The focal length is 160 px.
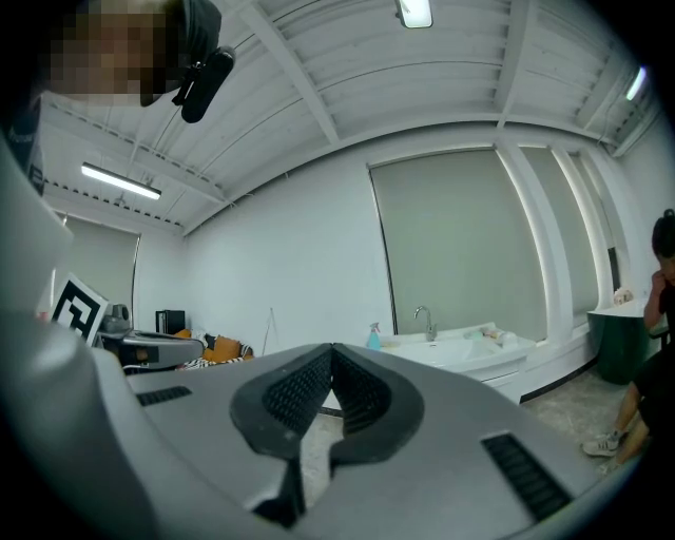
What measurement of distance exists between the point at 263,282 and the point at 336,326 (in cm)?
95.4

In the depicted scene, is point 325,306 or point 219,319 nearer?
point 325,306

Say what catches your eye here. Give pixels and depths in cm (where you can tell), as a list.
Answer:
- blue spray bottle [372, 335]: 103.3 cm
- white sink counter [465, 352]: 78.0 cm
- tap [427, 317]

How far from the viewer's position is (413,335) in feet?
3.512

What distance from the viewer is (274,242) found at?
1683 millimetres

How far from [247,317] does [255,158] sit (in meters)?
1.906

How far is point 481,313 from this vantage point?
1041 millimetres

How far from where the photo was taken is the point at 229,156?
1.443 meters

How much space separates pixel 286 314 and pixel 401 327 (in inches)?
42.63

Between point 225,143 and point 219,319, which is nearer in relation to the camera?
point 225,143

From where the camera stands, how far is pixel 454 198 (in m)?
1.223

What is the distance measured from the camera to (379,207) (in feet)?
4.867

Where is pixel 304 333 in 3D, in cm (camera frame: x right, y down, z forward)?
(-30.6, 62.1, 140.4)

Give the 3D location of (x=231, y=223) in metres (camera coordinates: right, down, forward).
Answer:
(-1.569, -0.656, 2.072)

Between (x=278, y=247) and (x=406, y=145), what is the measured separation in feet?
5.588

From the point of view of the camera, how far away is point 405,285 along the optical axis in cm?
131.7

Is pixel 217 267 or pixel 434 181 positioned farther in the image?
pixel 217 267

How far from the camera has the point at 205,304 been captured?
6.869 feet
